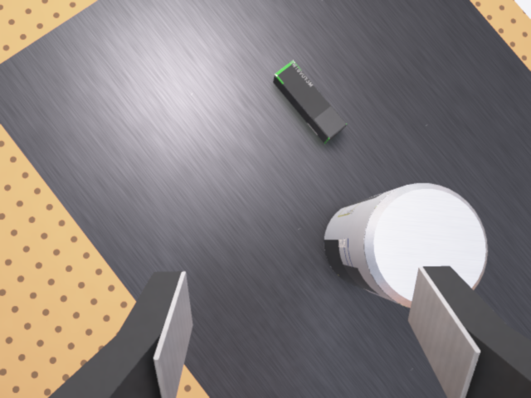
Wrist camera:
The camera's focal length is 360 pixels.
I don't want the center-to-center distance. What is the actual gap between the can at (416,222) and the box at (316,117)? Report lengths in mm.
About 58 mm.
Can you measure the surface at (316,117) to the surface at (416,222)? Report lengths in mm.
About 136 mm.
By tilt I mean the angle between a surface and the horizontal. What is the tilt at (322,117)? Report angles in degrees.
About 0 degrees.
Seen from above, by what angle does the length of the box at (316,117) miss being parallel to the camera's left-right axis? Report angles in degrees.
About 51 degrees.
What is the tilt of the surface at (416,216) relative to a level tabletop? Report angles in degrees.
About 0 degrees.
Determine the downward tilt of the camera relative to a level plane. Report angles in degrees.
About 82 degrees.
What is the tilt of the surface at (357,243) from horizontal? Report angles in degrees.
About 90 degrees.
